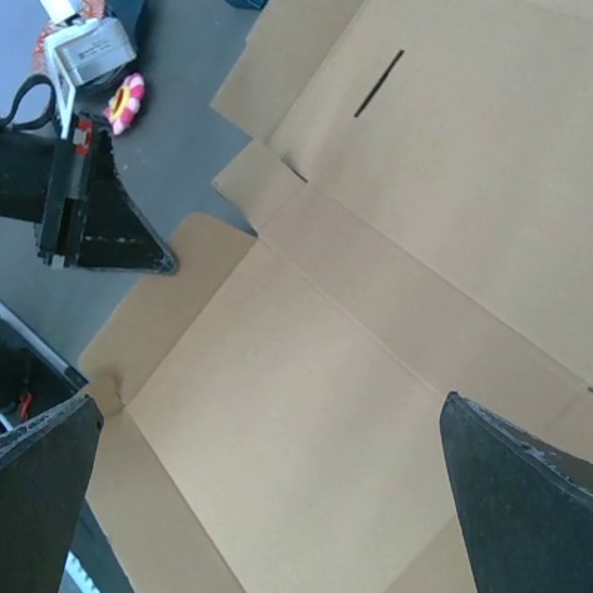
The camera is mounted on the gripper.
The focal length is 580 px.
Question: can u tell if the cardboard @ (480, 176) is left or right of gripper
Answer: Right

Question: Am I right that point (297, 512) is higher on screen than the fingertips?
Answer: No

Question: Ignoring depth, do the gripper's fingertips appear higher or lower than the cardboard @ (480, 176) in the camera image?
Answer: Lower

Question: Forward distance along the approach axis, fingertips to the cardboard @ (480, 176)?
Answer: Approximately 242 mm

